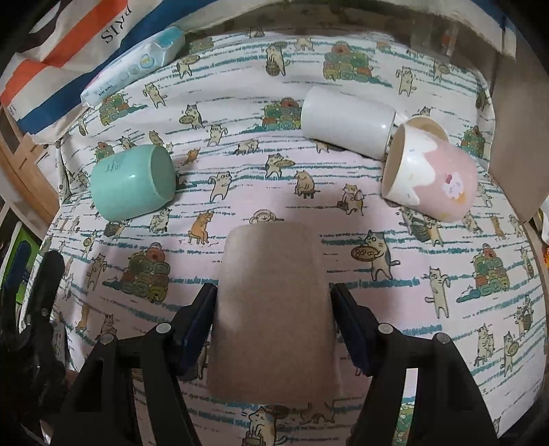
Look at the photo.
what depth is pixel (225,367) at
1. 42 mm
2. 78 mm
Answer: 2
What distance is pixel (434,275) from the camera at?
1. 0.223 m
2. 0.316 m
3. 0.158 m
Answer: 3
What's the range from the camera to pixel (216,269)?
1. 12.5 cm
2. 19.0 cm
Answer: 2
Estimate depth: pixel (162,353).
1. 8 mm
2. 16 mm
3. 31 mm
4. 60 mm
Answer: 4
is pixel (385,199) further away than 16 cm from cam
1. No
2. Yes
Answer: 2
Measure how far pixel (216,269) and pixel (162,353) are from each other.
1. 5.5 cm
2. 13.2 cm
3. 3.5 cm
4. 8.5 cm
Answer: 2
